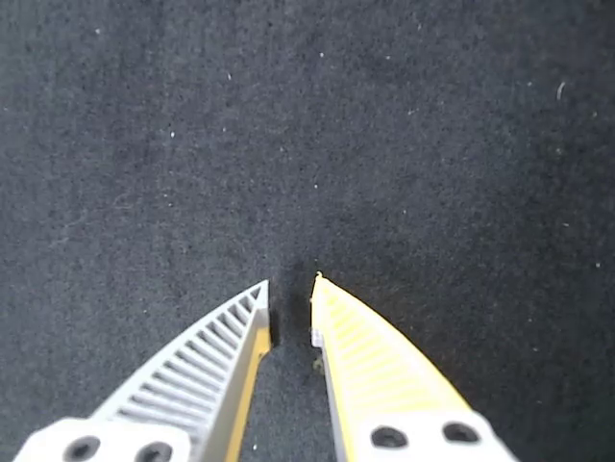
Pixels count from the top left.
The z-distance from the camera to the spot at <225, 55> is 12.3cm.
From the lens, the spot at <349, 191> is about 12.1cm away.
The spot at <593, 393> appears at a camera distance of 11.7cm.
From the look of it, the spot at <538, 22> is 11.1cm from the camera.
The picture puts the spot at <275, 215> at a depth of 12.4cm.
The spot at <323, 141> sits 12.1cm from the camera.
